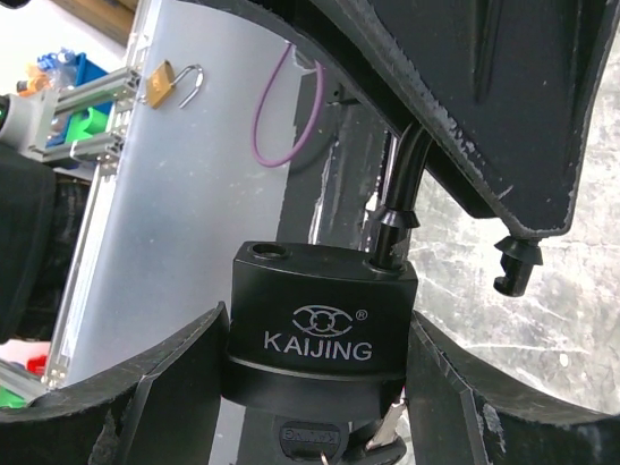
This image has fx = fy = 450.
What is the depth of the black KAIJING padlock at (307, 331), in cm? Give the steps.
Actual span ~ 5.4 cm
Endpoints: (232, 322), (407, 344)
Span in the image = sqrt((407 - 232)**2 + (344 - 322)**2) = 176 px
Distance from the camera = focal length * actual span / span in the image = 450 * 5.4 / 176 = 13.8 cm
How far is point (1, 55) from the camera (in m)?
1.383
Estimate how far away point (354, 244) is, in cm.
43.5
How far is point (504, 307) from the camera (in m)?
0.344
